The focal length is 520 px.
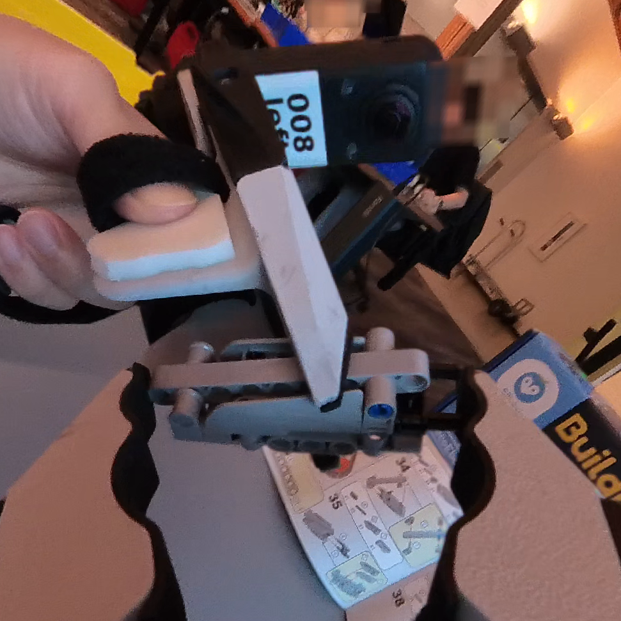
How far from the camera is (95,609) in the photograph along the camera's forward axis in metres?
0.06

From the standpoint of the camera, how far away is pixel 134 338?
422 mm

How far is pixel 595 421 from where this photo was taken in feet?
1.07

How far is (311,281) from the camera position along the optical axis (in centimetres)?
12.6

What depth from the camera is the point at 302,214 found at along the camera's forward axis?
0.454ft

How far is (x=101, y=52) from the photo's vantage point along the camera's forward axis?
575 millimetres

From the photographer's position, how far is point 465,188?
128.19 inches

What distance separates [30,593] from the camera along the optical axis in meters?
0.07

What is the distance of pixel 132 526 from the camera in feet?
0.25
